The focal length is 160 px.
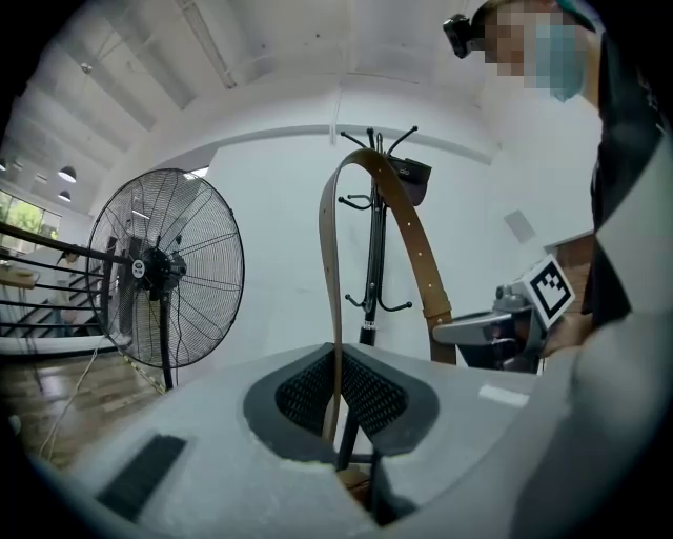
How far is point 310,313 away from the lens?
2.468ft

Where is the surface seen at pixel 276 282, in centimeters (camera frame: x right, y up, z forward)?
(-31.6, -7.5, 79.1)

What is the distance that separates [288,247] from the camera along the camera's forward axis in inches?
32.37

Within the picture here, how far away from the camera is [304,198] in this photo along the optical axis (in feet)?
2.864

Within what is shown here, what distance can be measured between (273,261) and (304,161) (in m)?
0.690

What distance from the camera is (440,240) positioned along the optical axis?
78.7 cm

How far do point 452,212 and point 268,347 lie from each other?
4.263ft

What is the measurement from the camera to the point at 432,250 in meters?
0.779

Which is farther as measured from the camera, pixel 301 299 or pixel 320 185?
pixel 320 185

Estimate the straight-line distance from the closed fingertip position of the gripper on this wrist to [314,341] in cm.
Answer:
69.5

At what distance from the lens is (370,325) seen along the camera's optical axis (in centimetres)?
46.0

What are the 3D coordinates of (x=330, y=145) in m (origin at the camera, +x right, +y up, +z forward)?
(-0.044, 0.845, 0.937)

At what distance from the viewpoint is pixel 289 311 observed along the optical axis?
2.492ft

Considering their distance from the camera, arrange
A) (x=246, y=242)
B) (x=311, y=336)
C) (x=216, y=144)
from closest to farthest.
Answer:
(x=311, y=336), (x=246, y=242), (x=216, y=144)

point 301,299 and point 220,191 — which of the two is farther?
point 220,191

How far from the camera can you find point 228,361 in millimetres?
723

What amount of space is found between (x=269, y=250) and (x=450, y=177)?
1.256 metres

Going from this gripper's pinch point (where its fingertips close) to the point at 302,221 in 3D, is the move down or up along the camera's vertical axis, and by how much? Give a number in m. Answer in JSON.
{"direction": "up", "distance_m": 0.311}

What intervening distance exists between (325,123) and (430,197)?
895mm

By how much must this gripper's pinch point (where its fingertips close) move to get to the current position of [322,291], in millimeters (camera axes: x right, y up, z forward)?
(-80, -59, 660)

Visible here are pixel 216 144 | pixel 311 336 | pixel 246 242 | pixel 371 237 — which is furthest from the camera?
pixel 216 144

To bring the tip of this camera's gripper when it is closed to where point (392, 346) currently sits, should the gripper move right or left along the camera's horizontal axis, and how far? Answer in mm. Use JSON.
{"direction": "right", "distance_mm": 259}

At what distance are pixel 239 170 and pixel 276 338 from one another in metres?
1.180

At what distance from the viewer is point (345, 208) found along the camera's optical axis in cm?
84.1

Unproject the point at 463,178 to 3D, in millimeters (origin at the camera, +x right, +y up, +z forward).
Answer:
(890, 634, 859)

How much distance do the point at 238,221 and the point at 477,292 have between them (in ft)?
4.849
